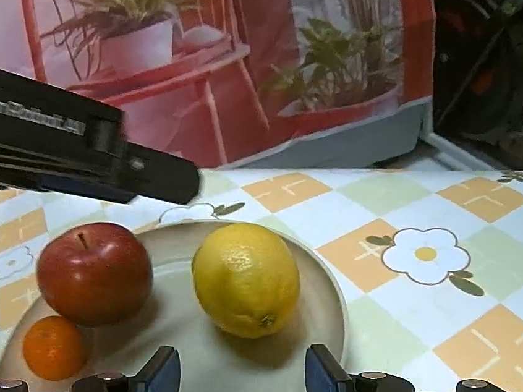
| depth to the red apple (centimetres) | 24.3 |
| the lemon @ (244,271) aperture needed (centimetres) | 5.2 |
